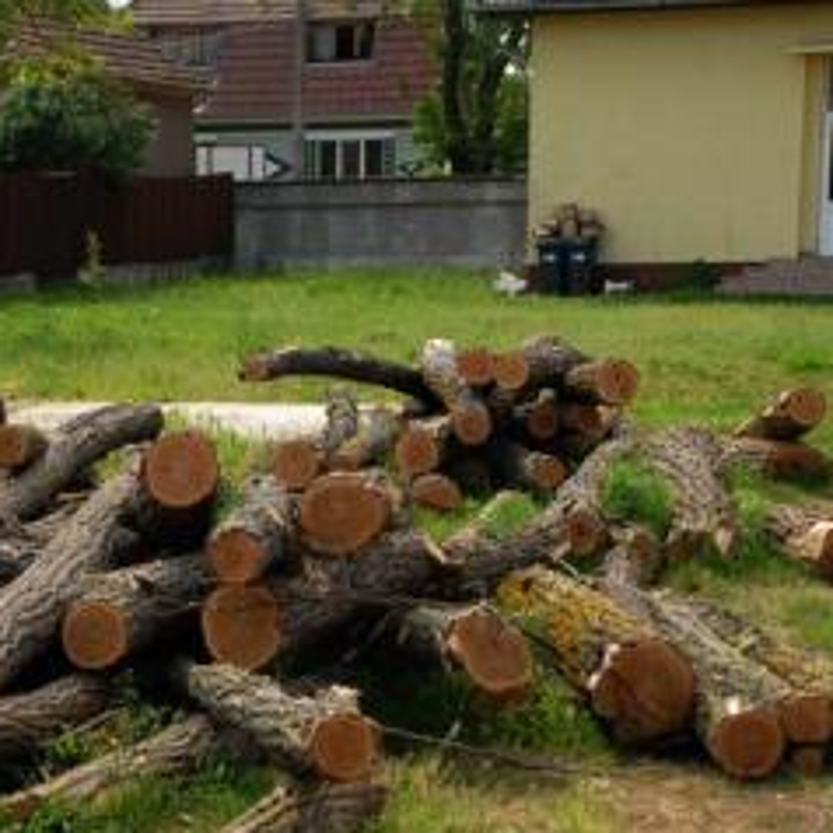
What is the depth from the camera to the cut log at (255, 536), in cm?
715.2
